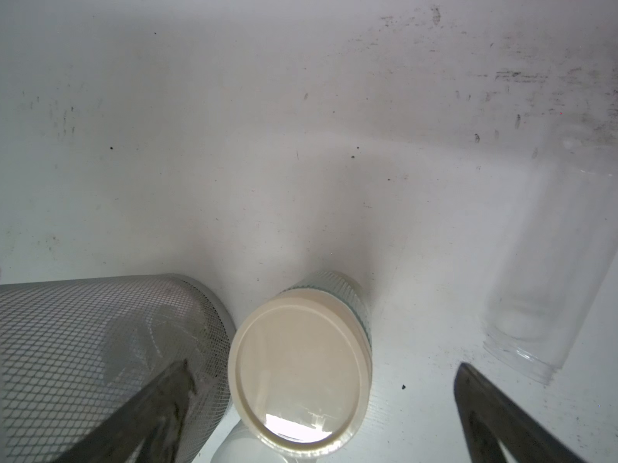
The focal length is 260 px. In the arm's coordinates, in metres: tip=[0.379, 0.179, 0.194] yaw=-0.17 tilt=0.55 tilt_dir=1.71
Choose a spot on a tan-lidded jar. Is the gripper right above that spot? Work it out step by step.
Tan-lidded jar: pixel (301, 372)
Spot straight below the gripper: (335, 340)
Gap right in the picture: about -0.018 m
Gap up in the picture: about -0.018 m
Picture right, in the arm's axes = (cos(yaw), sin(yaw)) = (cos(-0.17), sin(-0.17)) = (0.986, -0.169)
Picture up, in the arm's axes = (-sin(yaw), cos(yaw)) = (0.169, 0.986)
Move = gap right * picture right + gap up * picture up = -0.018 * (0.986, -0.169) + (-0.018) * (0.169, 0.986) = (-0.021, -0.015) m
Goal = tip + move = (0.379, 0.179) + (-0.021, -0.015) = (0.358, 0.164) m
Length of the move = sqrt((-0.021)^2 + (-0.015)^2) = 0.026 m
Lined up (within 0.02 m)? 0.026 >= 0.02, so no
